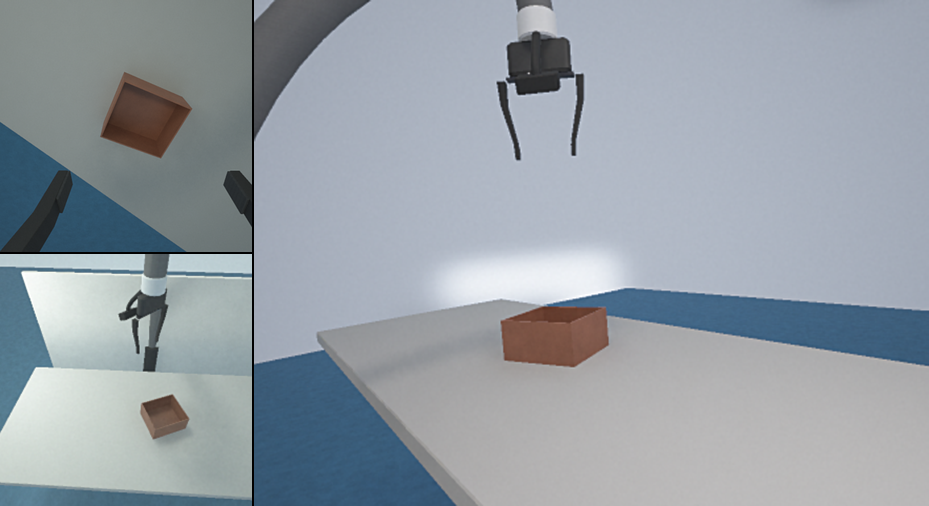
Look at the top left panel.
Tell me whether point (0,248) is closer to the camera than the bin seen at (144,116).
nope

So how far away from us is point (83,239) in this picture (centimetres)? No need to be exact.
About 199 cm from the camera.

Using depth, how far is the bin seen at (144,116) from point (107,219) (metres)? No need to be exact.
About 1.69 m apart.

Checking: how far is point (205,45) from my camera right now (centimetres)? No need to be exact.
Its depth is about 39 cm.

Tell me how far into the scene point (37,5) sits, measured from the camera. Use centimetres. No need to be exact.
Estimated at 36 cm.

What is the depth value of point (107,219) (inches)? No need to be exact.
Roughly 73 in.

